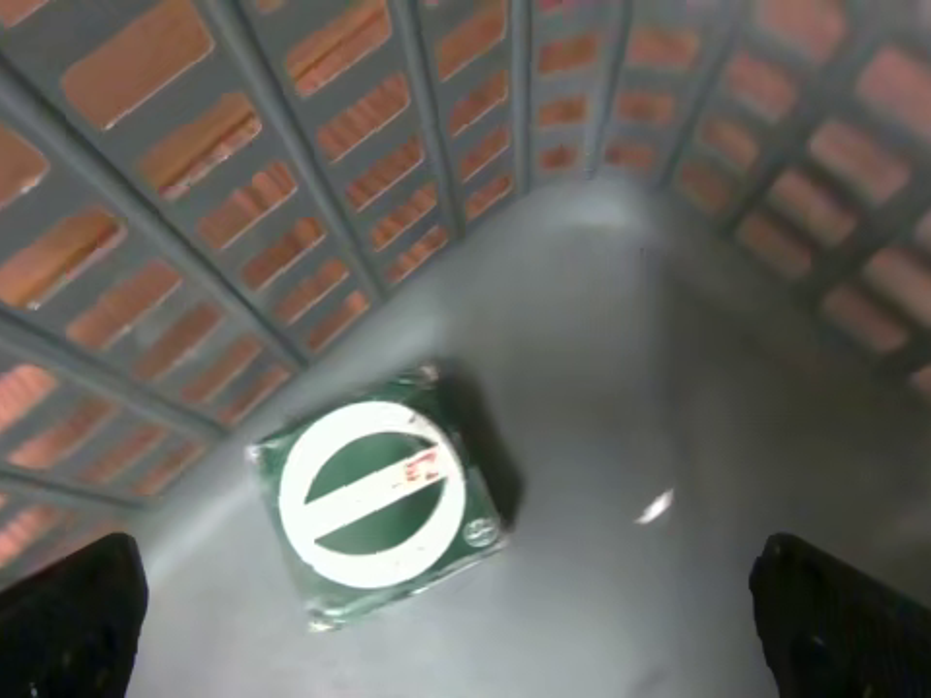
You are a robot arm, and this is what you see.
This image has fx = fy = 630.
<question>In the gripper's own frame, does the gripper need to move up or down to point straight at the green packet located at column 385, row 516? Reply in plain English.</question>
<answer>You'd move down.</answer>
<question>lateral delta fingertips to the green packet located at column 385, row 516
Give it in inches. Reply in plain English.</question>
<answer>About 0.7 inches to the left.</answer>
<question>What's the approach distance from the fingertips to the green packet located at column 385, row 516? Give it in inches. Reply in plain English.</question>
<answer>3.1 inches from the fingertips.</answer>
